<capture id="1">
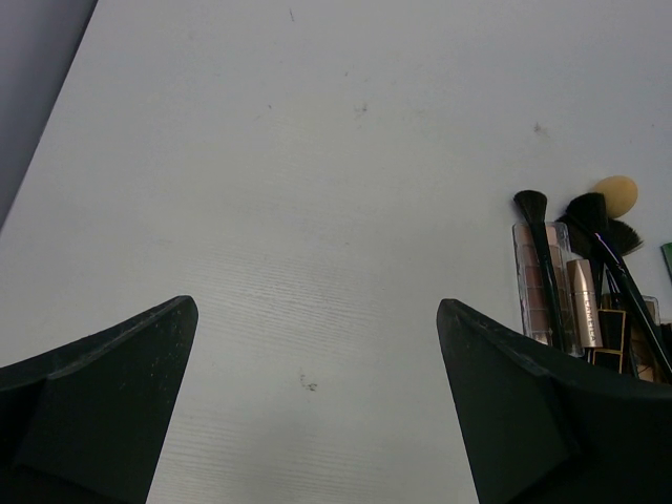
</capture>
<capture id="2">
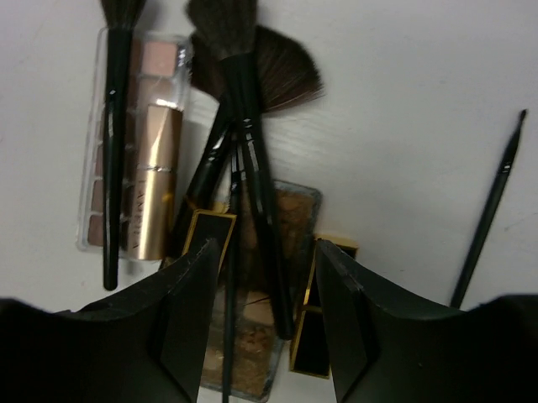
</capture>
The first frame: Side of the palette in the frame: right.
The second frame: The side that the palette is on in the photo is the left.
